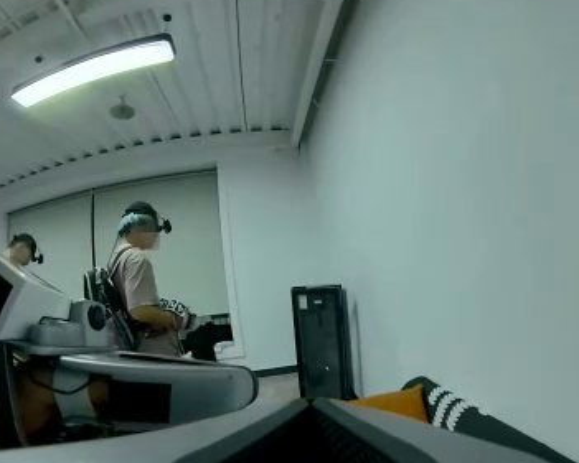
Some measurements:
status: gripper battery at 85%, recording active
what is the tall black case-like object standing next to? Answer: the white wall
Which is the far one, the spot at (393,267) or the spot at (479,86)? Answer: The spot at (393,267).
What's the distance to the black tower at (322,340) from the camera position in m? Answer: 1.64 m.
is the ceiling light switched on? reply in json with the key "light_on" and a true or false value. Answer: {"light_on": true}
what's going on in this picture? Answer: two people wearing headgear are standing in a plain white-walled room, with some grey equipment in front of them and a tall black case-like object by the wall.
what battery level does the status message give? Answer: the gripper battery is at 85%.
